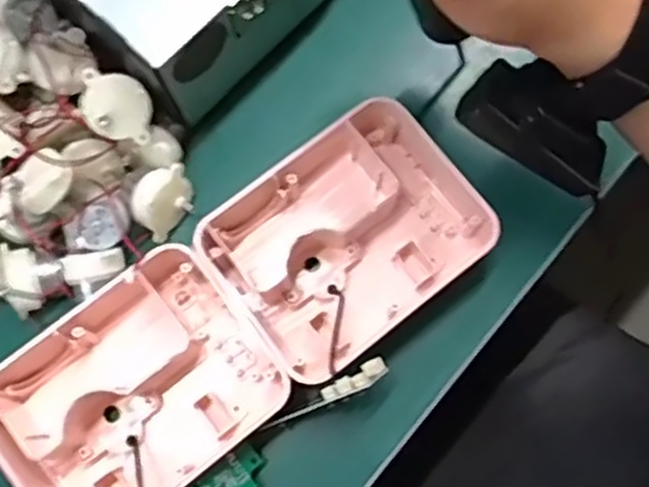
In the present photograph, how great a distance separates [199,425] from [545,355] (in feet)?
0.883

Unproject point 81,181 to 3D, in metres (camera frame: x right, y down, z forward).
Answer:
(-0.123, -0.031, 0.384)

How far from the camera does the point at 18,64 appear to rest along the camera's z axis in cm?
37.3

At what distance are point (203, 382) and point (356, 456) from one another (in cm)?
8.8

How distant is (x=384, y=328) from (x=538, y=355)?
19.5 centimetres

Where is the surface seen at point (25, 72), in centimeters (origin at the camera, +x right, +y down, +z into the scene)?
(-14.9, -8.5, 37.6)

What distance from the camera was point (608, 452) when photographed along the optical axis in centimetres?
48.9

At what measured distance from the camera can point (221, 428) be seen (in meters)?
0.379

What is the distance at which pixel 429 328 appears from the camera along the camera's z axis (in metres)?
0.401

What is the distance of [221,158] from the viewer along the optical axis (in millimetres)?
438

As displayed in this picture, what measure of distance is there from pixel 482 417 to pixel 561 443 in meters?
0.055

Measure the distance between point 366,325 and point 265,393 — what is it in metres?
0.062

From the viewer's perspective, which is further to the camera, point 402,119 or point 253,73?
point 253,73

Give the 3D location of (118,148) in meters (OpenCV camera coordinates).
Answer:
(-0.109, -0.050, 0.399)

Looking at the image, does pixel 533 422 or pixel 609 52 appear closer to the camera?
pixel 609 52

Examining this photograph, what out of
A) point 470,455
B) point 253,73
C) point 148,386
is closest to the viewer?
point 148,386

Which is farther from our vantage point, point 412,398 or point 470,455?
point 470,455

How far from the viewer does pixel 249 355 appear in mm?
390

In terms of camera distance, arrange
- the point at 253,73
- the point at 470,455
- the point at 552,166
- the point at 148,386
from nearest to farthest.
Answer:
1. the point at 552,166
2. the point at 148,386
3. the point at 253,73
4. the point at 470,455

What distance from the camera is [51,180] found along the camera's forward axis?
362 millimetres

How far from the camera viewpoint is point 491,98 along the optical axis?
324mm

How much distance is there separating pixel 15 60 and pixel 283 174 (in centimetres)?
14.2

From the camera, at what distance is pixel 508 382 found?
1.733 feet
